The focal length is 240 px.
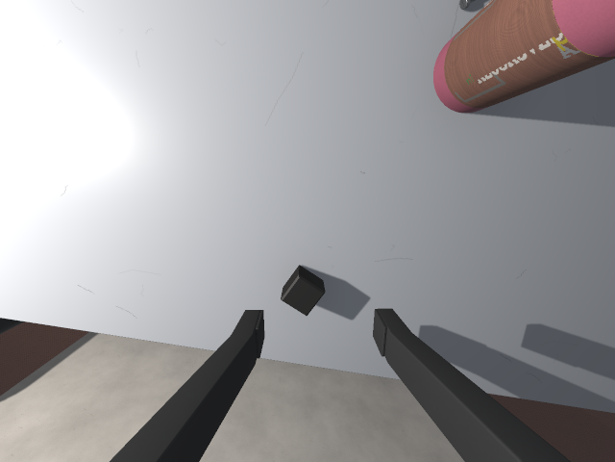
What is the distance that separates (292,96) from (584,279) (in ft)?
0.997

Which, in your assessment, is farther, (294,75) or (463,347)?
(463,347)

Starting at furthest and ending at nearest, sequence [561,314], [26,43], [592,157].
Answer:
[561,314] → [592,157] → [26,43]

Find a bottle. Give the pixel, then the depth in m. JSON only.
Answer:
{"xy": [522, 49], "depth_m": 0.117}

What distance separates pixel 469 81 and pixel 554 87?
0.096m

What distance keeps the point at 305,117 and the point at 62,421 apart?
0.479 metres

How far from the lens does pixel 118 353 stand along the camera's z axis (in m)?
0.436

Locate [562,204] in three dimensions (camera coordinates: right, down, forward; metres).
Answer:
(0.217, -0.022, 0.208)

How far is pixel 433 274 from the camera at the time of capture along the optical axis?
8.65 inches

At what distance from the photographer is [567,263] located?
8.62 inches

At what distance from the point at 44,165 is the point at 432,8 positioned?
0.320m

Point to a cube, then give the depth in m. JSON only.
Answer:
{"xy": [303, 291], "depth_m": 0.193}

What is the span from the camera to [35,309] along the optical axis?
0.728ft

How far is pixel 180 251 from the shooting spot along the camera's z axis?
21.2cm

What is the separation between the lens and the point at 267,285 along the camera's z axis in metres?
0.220

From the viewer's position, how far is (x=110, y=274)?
216 mm

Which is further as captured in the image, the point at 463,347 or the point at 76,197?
the point at 463,347

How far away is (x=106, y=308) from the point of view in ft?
0.730

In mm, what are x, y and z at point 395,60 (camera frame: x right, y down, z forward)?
(66, -128, 183)
